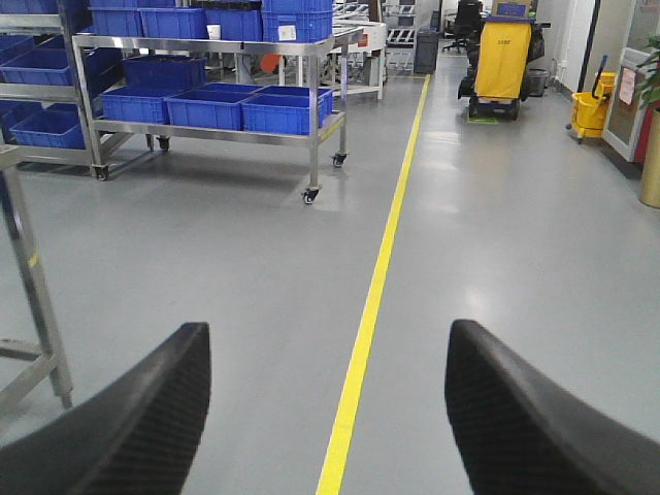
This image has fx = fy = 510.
i need the depth for pixel [152, 322]
1.92 metres
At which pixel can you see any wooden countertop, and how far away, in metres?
No wooden countertop in view, so I can't say.
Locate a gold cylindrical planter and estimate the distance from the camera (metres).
I can't find the gold cylindrical planter in this picture.
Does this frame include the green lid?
no
What's the distance to the wheeled steel rack at [314, 124] from the camera position?
2.85 metres
Which is at a greater distance from the camera, pixel [442, 327] or pixel [407, 163]?
pixel [407, 163]
